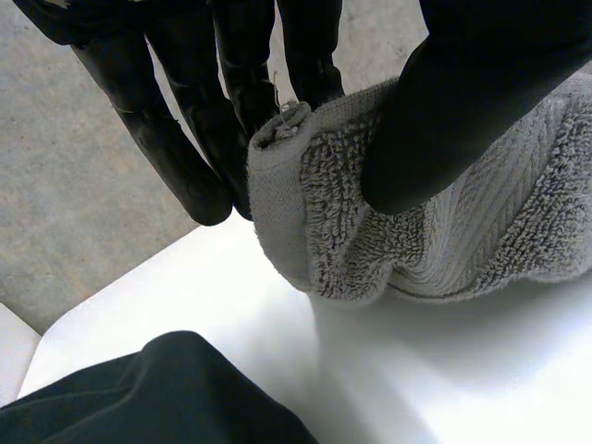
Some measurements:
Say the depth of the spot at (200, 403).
Roughly 6.8 in from the viewpoint.
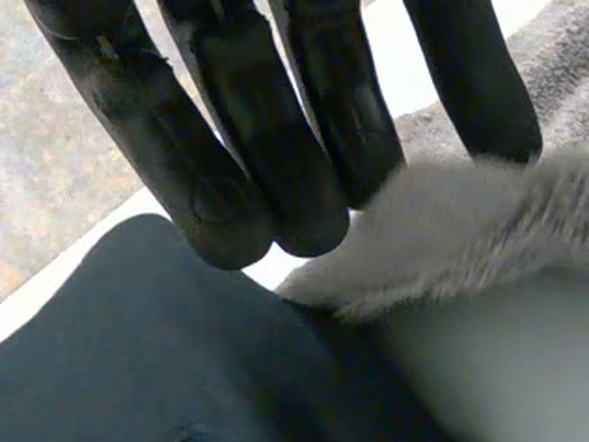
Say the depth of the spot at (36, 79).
Roughly 23.6 in from the viewpoint.
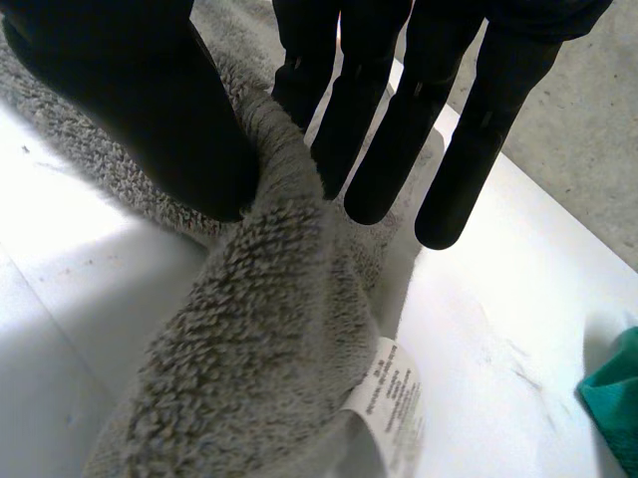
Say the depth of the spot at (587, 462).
Roughly 7.0 in from the viewpoint.
